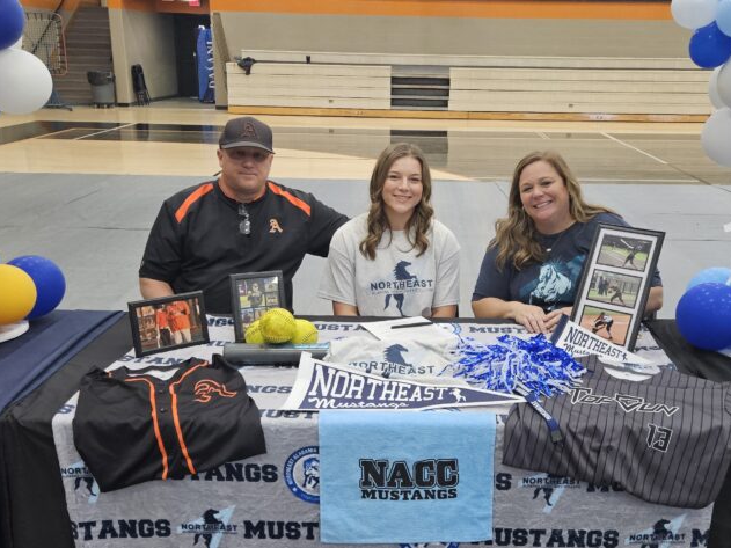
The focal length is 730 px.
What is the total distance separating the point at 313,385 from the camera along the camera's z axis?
71.6 inches

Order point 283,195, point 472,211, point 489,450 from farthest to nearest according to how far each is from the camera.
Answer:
point 472,211
point 283,195
point 489,450

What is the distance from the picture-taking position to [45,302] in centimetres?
238

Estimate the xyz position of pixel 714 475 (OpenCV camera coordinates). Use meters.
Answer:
(0.79, 0.45, 1.58)

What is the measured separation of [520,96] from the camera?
17445mm

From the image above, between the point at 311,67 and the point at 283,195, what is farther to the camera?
the point at 311,67

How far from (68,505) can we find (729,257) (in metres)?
4.96

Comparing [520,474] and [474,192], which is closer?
[520,474]

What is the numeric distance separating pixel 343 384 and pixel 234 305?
459 mm

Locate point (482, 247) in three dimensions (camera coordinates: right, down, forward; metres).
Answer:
(0.93, -0.21, 5.68)

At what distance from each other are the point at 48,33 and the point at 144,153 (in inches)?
436

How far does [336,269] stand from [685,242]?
13.4ft

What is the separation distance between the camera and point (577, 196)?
2519 millimetres

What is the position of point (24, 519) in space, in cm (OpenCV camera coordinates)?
(-79, 58, 177)

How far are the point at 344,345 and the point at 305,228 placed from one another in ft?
3.42

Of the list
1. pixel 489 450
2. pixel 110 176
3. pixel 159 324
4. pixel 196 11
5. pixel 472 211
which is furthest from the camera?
pixel 196 11

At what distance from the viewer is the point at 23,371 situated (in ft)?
6.44

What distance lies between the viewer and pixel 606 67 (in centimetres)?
1737

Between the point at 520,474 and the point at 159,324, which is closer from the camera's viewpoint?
the point at 520,474

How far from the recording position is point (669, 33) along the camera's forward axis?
57.9 feet

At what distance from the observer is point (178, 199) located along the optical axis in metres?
2.89

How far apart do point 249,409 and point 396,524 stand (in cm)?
43

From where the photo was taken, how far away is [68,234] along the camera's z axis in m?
6.10
